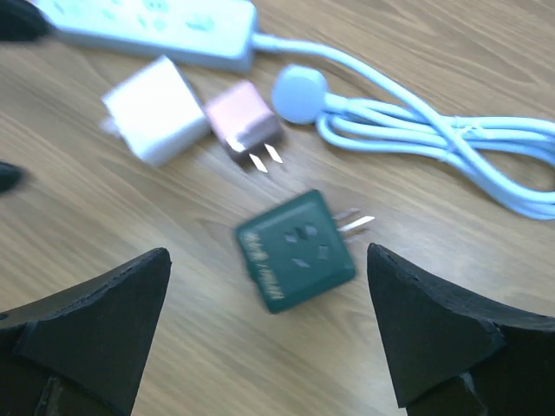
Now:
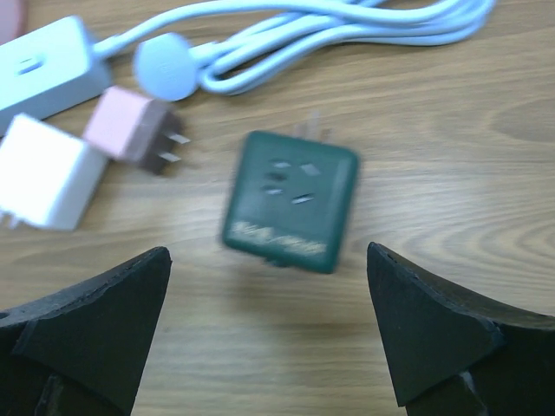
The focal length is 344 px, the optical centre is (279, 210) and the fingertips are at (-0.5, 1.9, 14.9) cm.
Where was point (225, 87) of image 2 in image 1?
[333, 140]
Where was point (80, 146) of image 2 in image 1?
[197, 114]
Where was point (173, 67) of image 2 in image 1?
[304, 98]
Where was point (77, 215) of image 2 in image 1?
[164, 158]
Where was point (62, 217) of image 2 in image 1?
[154, 156]
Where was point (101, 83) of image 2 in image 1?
[241, 67]
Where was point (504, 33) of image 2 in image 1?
out of view
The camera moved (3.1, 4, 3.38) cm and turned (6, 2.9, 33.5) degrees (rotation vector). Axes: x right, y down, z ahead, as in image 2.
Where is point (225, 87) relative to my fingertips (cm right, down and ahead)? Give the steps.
Same point in image 1: (333, 140)
Lens distortion: small
With the camera's turn undone = (333, 140) rotated by (-6, -2.9, -33.5) degrees = (279, 162)
Disparity in y = 162 - 87 = 75 px
Pixels from centre = 162 - 210 = -48 px
Depth = (focal length * move down - pixels from centre * move ahead) / disparity = (344 * 4 - (-48) * 3.38) / 75 = (1376 - (-162.24)) / 75 = 1538.24 / 75 = 20.5 cm
Right of the camera = (x - centre x) * depth / focal length = (225 - 279) * 20.5 / 344 = -3.2 cm
Down from the camera = (y - centre y) * depth / focal length = (87 - 210) * 20.5 / 344 = -7.3 cm
From the fingertips = (right, down, depth) - fingertips = (-3.2, -7.3, 20.5) - (-0.5, 1.9, 14.9) = (-2.7, -9.2, 5.6) cm
Between the fingers? no
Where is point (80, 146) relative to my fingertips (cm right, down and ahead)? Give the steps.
Same point in image 1: (197, 114)
Lens distortion: small
With the camera's turn undone = (197, 114) rotated by (-6, -2.9, -33.5) degrees = (151, 214)
Disparity in x = 151 - 80 = 71 px
Pixels from centre = 151 - 279 = -128 px
Depth = (focal length * move right - pixels from centre * move ahead) / disparity = (344 * 3.1 - (-128) * 3.38) / 71 = (1066.4 - (-432.64)) / 71 = 1499.04 / 71 = 21.1 cm
Right of the camera: about -12.4 cm
Down from the camera: about -4.0 cm
From the fingertips = (right, down, depth) - fingertips = (-12.4, -4.0, 21.1) - (-0.5, 1.9, 14.9) = (-11.9, -5.9, 6.2) cm
Between the fingers? no
